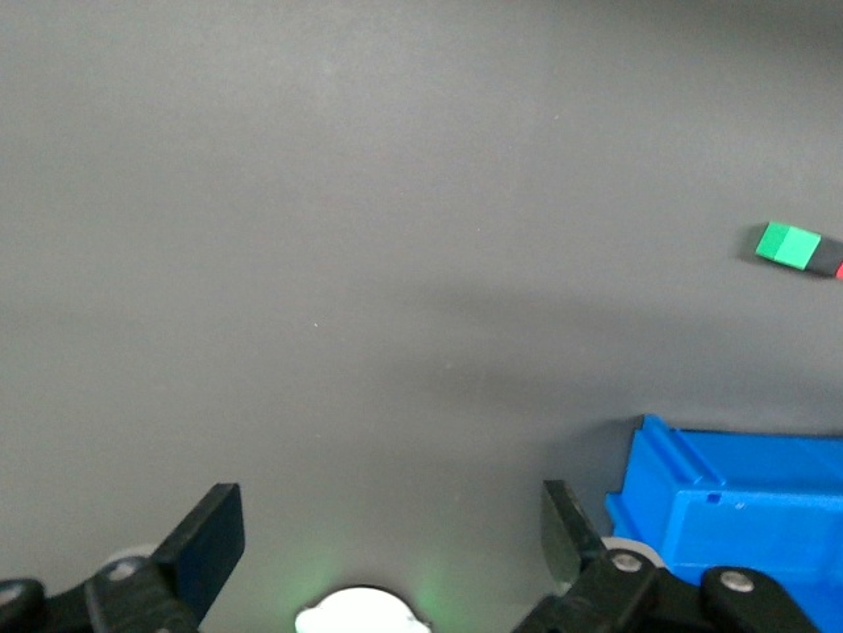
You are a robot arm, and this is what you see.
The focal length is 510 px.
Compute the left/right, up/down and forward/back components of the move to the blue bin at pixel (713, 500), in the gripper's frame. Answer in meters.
right: 0.29 m / down: 0.14 m / forward: 0.31 m

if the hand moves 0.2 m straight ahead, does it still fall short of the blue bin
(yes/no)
yes

